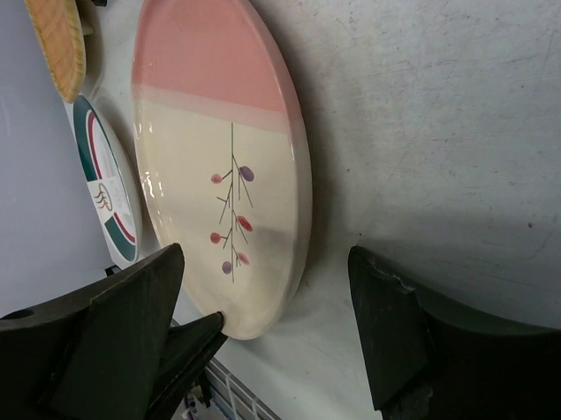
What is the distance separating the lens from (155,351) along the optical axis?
0.116 metres

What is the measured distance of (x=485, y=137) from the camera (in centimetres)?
9.7

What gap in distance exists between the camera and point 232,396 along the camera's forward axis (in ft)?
1.134

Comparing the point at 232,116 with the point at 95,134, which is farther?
the point at 95,134

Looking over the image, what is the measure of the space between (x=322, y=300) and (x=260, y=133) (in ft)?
0.294

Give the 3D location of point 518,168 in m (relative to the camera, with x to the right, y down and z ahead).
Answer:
(0.064, -0.011, 0.092)

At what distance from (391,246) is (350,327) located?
55 millimetres

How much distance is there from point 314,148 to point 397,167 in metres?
0.041

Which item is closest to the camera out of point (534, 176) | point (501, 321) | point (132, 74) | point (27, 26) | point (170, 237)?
point (501, 321)

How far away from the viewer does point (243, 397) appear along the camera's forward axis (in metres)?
0.323

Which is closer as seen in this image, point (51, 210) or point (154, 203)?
point (154, 203)

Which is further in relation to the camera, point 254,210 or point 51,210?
point 51,210

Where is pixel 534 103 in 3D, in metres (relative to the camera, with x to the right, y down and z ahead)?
(0.063, -0.027, 0.086)

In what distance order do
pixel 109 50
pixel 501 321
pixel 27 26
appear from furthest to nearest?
pixel 27 26 > pixel 109 50 > pixel 501 321

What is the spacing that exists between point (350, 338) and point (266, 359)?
0.341 feet

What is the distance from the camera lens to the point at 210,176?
21.8 cm

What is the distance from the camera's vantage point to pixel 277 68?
0.460 feet

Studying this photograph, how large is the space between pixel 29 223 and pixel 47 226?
2.7cm

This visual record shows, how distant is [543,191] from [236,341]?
0.831ft

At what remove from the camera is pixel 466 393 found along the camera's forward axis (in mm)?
60

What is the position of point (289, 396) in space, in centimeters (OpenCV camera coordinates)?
(0.6, 13.1, 24.0)

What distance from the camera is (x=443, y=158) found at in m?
0.108

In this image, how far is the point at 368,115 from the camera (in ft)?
0.409
